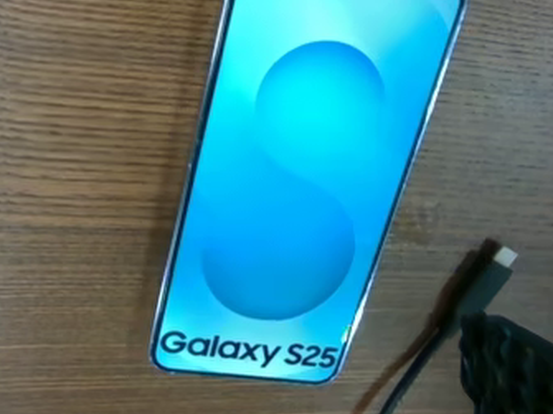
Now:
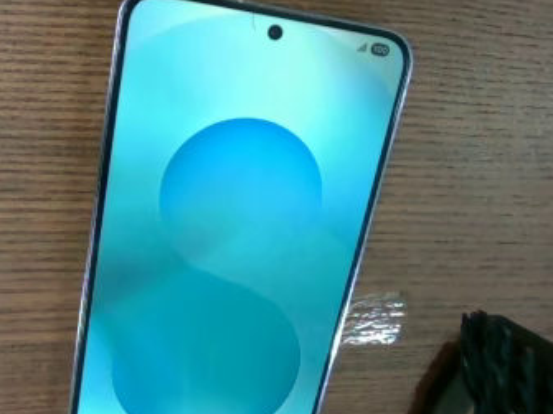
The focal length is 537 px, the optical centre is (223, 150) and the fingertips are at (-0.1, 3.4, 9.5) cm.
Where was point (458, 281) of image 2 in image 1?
[484, 197]
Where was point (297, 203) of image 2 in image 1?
[364, 119]
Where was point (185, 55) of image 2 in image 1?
out of view
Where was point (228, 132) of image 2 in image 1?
[316, 53]
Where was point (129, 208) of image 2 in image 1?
[231, 113]
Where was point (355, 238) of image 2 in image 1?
[408, 151]
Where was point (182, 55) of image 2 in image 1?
out of view
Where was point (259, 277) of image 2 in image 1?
[329, 181]
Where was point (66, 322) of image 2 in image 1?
[164, 211]
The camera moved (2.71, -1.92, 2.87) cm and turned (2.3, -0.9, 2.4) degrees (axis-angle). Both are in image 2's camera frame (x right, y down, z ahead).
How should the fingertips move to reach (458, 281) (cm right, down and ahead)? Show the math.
Same point in image 1: (484, 197)
Lens distortion: small
Corrected for the turn = (484, 197) rotated by (-2.3, 0.9, -2.4) degrees = (498, 208)
Disparity in y = 208 - 281 = -73 px
Pixels from centre = 208 - 150 = 58 px
Depth = (focal length × move down - pixels from centre × move ahead) / disparity = (537 × (-1.92) - 58 × 2.87) / (-73) = (-1031.04 - 166.46) / (-73) = -1197.5 / (-73) = 16.4 cm
Right of the camera = (x - centre x) × depth / focal length = (458 - 223) × 16.4 / 537 = 7.2 cm
Down from the camera = (y - centre y) × depth / focal length = (281 - 150) × 16.4 / 537 = 4.0 cm
From the fingertips = (right, down, depth) - fingertips = (7.2, 4.0, 16.4) - (-0.1, 3.4, 9.5) = (7.3, 0.6, 6.9) cm
Between the fingers? no
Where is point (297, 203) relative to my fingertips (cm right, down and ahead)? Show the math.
Same point in image 1: (364, 119)
Lens distortion: small
Corrected for the turn = (364, 119) rotated by (-2.3, 0.9, -2.4) degrees = (372, 134)
Disparity in x = 372 - 297 = 75 px
Pixels from centre = 372 - 223 = 149 px
Depth = (focal length × move right - pixels from centre × move ahead) / disparity = (537 × 2.71 - 149 × 2.87) / 75 = (1455.27 - 427.63) / 75 = 1027.64 / 75 = 13.7 cm
Right of the camera = (x - centre x) × depth / focal length = (297 - 223) × 13.7 / 537 = 1.9 cm
Down from the camera = (y - centre y) × depth / focal length = (203 - 150) × 13.7 / 537 = 1.4 cm
From the fingertips = (right, down, depth) - fingertips = (1.9, 1.4, 13.7) - (-0.1, 3.4, 9.5) = (2.0, -2.0, 4.2) cm
Between the fingers? no
